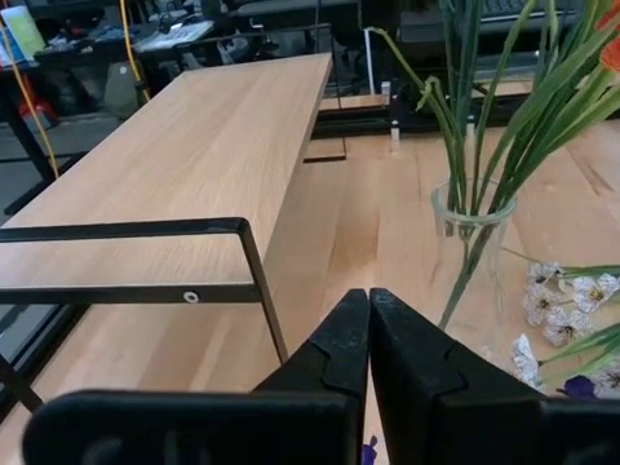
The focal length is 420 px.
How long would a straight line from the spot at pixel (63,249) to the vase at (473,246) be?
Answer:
0.242 m
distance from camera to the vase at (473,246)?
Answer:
0.238 m
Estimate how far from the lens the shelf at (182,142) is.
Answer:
0.353 m
